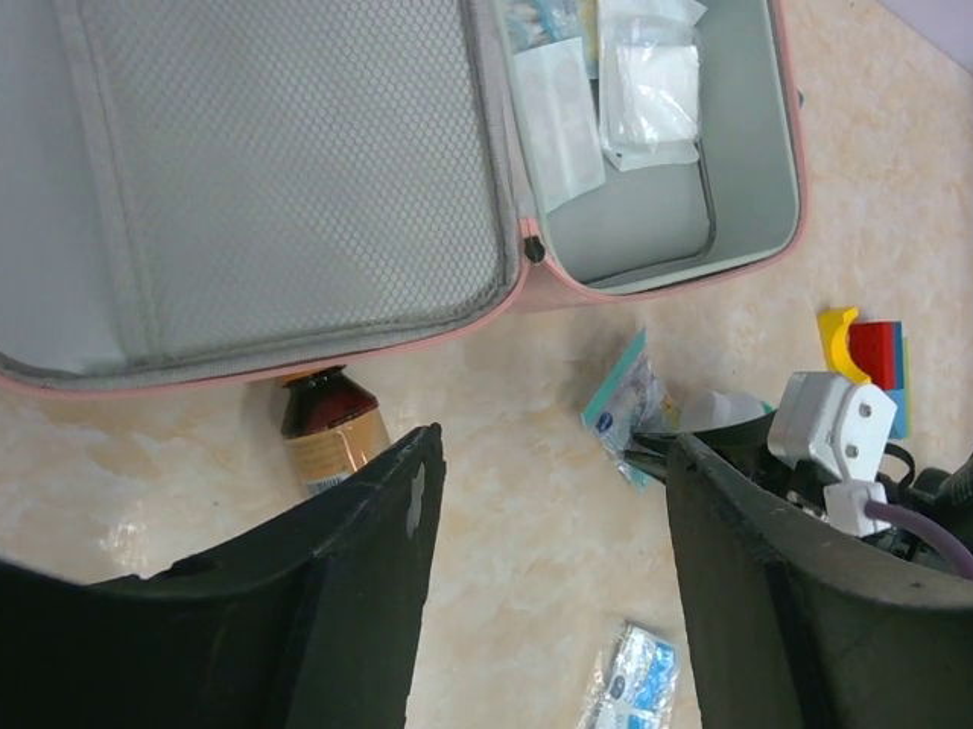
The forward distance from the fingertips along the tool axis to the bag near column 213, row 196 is 5.3 inches.
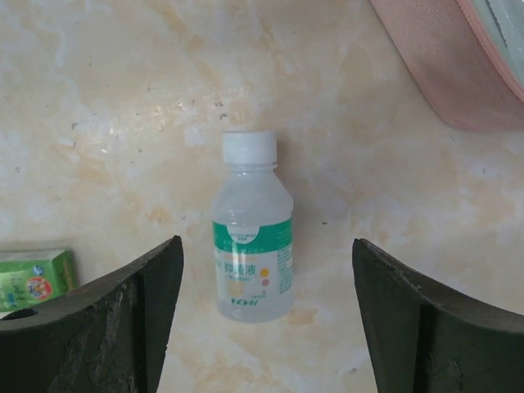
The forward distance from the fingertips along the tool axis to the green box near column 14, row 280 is 0.7 inches.
